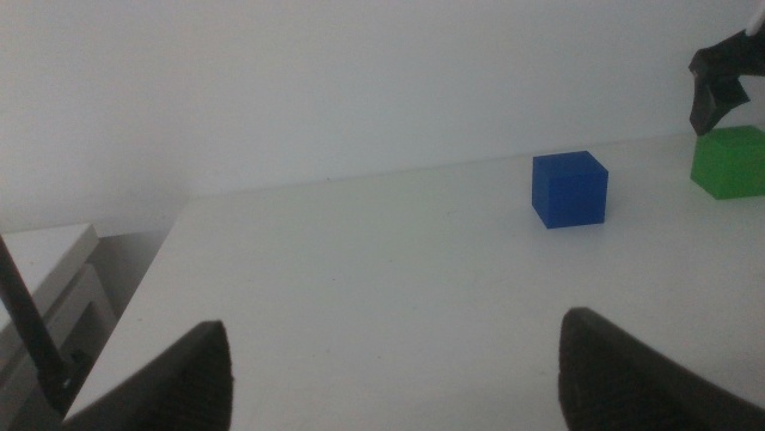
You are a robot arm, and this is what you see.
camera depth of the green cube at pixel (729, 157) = 48.7 centimetres
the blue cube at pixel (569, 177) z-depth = 47.0 centimetres
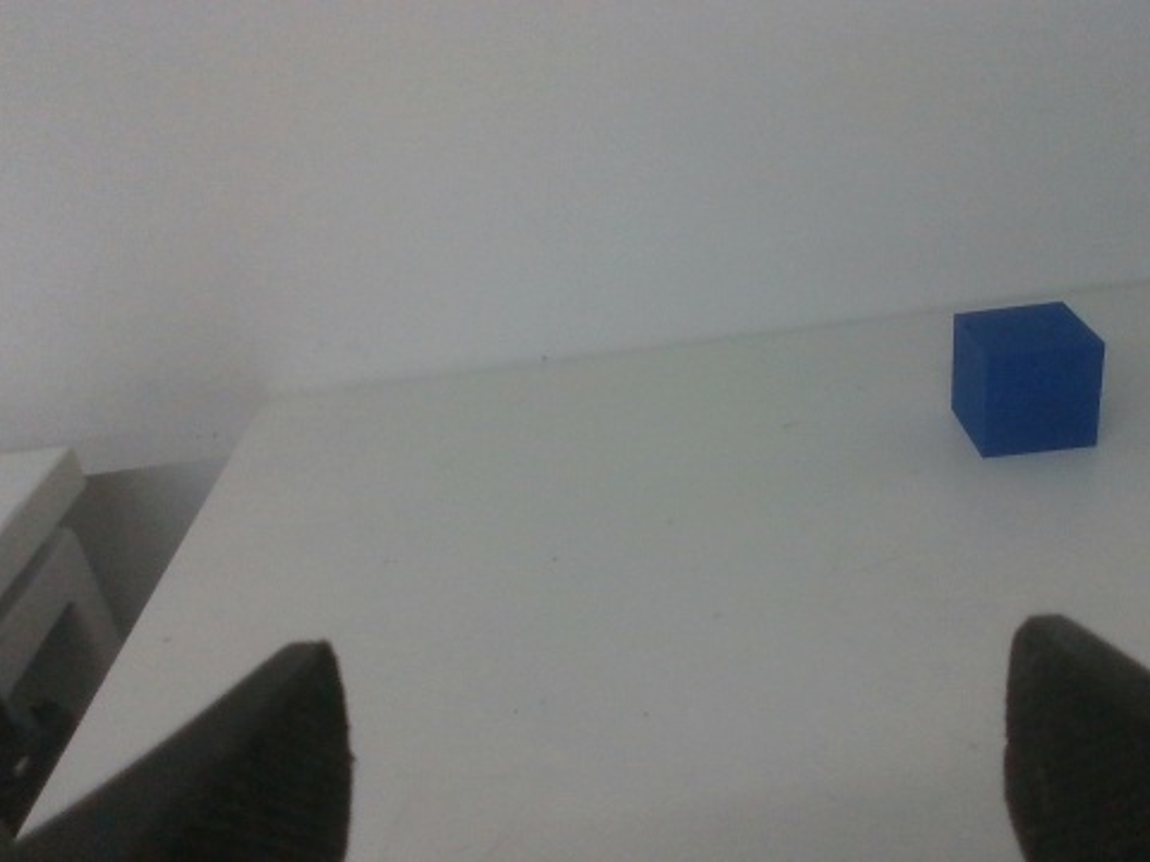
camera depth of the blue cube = 47.7 centimetres
